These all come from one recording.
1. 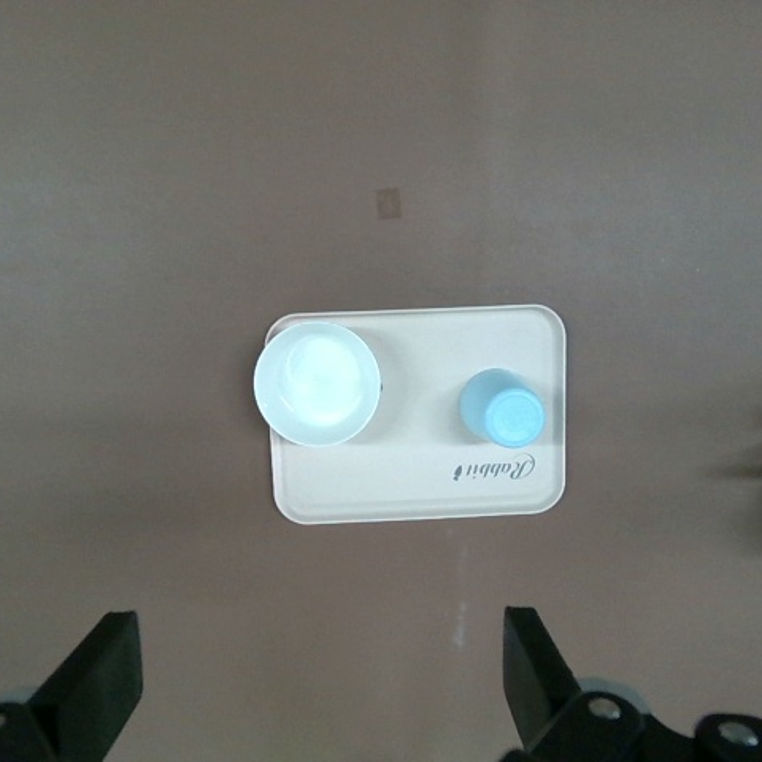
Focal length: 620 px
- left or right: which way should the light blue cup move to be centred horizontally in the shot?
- Left
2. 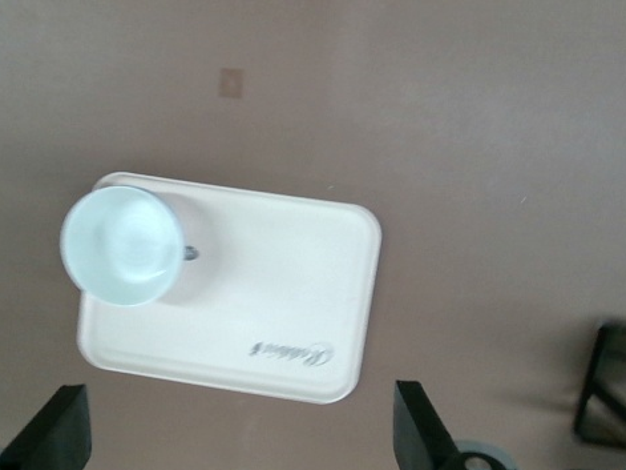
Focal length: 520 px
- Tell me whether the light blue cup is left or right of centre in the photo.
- Left
